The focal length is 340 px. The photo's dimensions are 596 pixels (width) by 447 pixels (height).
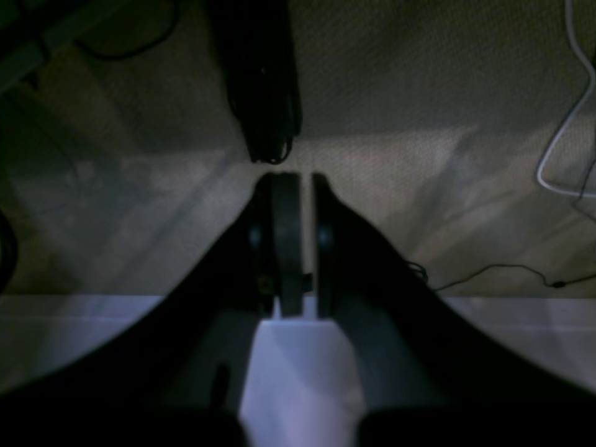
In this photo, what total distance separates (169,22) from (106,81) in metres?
0.177

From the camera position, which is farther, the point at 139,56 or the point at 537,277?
the point at 537,277

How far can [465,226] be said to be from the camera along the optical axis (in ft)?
2.700

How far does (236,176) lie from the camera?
77.0cm

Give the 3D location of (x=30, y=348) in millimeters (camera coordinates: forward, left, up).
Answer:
(1149, 897, -420)

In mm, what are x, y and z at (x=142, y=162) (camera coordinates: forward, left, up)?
(758, 343, 135)

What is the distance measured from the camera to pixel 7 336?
1.173 m

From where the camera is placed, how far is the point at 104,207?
873 millimetres

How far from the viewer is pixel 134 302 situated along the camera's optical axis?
3.902 feet

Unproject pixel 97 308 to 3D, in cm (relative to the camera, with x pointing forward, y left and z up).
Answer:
(120.2, 70.1, -29.8)

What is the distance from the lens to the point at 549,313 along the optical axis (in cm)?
101.3

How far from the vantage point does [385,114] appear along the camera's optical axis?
2.045ft

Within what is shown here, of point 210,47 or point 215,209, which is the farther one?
point 215,209

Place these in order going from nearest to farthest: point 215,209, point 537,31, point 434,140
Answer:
point 537,31, point 434,140, point 215,209

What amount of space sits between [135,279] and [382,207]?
816mm

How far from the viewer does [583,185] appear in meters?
0.705

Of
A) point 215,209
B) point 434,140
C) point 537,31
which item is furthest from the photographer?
point 215,209

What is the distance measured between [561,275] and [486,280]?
0.198 m

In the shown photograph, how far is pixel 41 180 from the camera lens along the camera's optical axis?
819mm

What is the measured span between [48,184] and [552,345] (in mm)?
1420

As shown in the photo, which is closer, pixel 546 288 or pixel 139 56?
pixel 139 56

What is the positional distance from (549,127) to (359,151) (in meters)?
0.348

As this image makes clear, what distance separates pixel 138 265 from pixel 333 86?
31.72 inches
